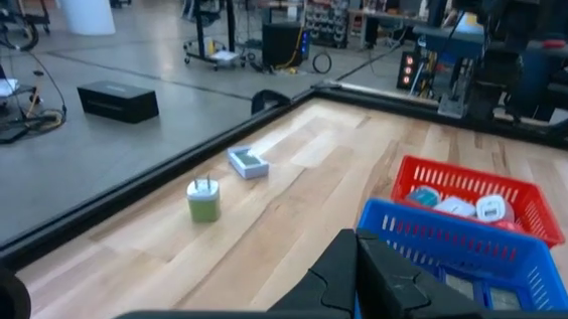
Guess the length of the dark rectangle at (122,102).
62.2cm

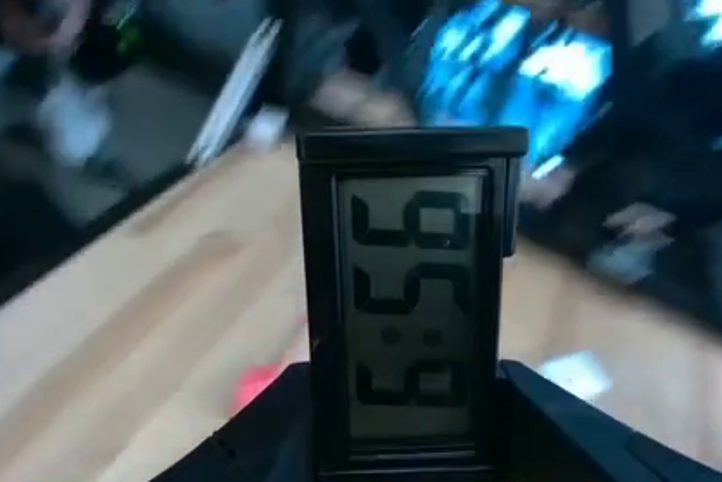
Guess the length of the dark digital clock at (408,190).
5.7cm

